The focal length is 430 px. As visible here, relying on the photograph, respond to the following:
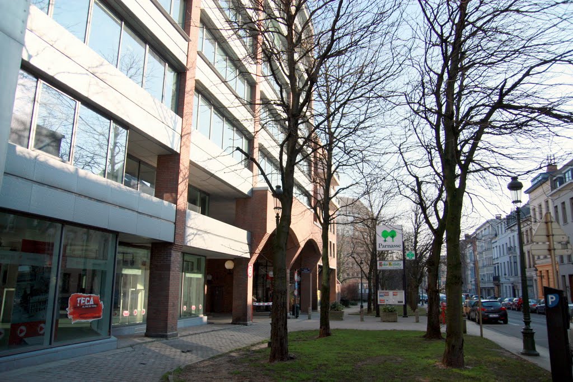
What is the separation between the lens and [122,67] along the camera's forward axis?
42.4 feet

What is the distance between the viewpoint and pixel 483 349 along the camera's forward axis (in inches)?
498

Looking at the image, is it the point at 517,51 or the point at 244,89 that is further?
the point at 244,89

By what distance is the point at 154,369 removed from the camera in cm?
959

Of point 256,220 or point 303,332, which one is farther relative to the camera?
point 256,220

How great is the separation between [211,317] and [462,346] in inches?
780

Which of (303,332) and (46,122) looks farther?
(303,332)

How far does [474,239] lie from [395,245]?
527 inches

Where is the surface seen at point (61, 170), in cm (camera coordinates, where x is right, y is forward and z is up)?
(-524, 1002, 47)

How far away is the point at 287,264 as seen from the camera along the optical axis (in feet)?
92.3

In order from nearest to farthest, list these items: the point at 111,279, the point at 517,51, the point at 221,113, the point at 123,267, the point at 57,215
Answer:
1. the point at 517,51
2. the point at 57,215
3. the point at 111,279
4. the point at 123,267
5. the point at 221,113

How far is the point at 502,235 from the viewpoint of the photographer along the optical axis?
79.8 m

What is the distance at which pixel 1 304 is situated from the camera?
349 inches

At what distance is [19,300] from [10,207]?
2.13m

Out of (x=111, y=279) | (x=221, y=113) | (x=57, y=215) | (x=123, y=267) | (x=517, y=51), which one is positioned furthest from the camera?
(x=221, y=113)

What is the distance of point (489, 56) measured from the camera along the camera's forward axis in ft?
30.5

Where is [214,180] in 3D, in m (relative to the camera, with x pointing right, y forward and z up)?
(-3.30, 19.78, 0.46)

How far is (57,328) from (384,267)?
59.0ft

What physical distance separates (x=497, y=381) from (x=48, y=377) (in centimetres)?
852

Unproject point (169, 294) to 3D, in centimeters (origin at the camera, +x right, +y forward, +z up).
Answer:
(-397, 1466, -352)

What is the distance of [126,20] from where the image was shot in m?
13.3

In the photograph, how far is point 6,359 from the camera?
28.3ft

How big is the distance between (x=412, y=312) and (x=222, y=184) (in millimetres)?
25944
